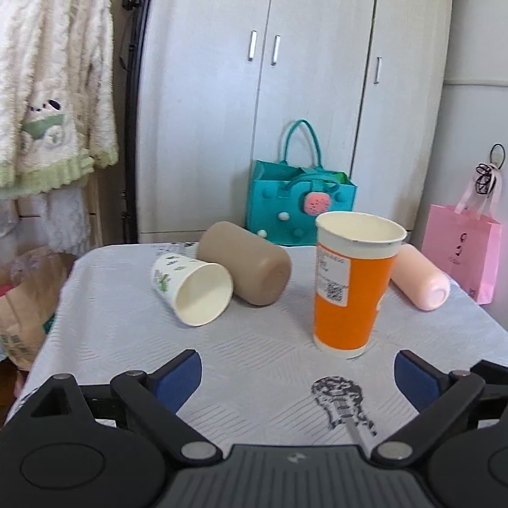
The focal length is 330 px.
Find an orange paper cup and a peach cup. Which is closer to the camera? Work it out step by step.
Orange paper cup: at (351, 291), depth ≈ 28.2 cm
Peach cup: at (422, 278), depth ≈ 41.7 cm
Depths: 28.2 < 41.7
Closer to the camera: orange paper cup
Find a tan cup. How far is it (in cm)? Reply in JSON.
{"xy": [245, 264], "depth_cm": 35.9}
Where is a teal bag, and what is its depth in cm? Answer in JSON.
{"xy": [301, 205], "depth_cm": 86.5}
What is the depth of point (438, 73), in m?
0.981
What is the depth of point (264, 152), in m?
0.957
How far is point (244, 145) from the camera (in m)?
0.925
